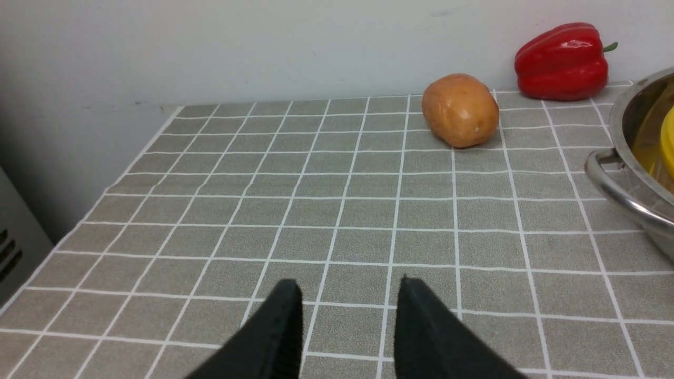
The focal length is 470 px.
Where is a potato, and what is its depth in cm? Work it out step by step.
Location: (459, 107)
Edges: (442, 77), (479, 143)
Size in pixels = sqrt((479 - 442)**2 + (143 - 77)**2) = 76 px
True size ~ 7.5 cm
Distance from the camera = focal length * true size / size in pixels = 470 * 7.5 / 76 = 46.4 cm
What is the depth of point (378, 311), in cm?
31.1
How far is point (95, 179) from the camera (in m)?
0.73
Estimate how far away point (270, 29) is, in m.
0.55
